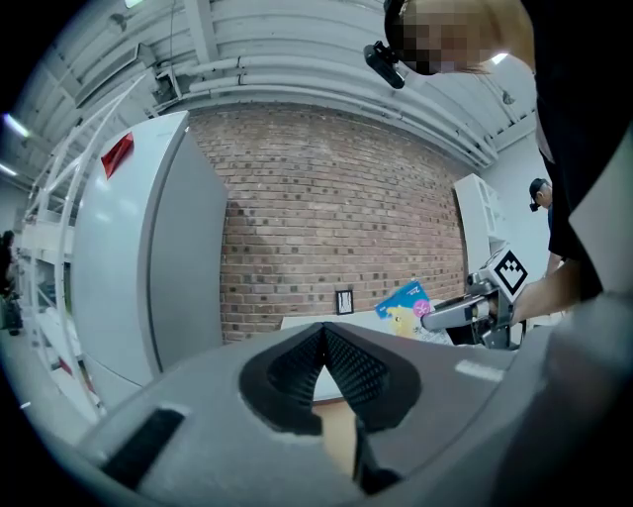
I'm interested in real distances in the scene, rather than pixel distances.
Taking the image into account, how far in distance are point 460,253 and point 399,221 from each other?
90.3 centimetres

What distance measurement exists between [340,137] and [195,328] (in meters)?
1.597

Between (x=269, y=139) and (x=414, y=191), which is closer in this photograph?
(x=269, y=139)

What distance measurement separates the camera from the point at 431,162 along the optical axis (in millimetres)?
1330

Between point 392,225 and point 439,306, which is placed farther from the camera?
point 392,225

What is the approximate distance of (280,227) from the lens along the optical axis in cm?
90.7

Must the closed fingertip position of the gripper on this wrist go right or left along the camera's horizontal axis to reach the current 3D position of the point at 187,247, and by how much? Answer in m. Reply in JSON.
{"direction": "left", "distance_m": 0.507}

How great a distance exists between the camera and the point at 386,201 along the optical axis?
3.604 ft

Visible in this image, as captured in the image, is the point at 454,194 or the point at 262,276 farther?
the point at 454,194

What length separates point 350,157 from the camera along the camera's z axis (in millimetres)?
1083

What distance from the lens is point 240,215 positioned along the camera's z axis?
33.98 inches

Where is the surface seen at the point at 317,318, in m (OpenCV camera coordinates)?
(-0.026, 0.397, 0.842)

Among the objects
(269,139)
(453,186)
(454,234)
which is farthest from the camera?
(453,186)

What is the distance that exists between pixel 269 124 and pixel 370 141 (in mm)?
904

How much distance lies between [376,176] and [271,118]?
3.401ft

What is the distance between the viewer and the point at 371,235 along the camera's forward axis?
1.032 metres

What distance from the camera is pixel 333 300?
92.3 cm

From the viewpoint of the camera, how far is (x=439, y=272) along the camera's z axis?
3.753 ft

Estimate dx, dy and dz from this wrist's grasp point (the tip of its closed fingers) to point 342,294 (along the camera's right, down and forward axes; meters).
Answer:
(0.121, 0.219, 0.811)

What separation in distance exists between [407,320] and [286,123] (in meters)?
1.509

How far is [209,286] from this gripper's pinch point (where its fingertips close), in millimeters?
757

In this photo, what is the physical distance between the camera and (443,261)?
3.838ft

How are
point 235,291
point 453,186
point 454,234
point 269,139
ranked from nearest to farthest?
point 235,291
point 269,139
point 454,234
point 453,186

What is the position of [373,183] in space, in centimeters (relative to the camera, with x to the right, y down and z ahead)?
(40.6, -54.3, 109.5)

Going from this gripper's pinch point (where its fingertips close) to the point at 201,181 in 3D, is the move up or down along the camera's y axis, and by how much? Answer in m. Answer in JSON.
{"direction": "up", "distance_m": 0.345}

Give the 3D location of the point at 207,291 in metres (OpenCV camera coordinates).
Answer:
(-0.543, 0.188, 0.588)

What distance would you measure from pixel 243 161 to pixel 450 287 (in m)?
2.075
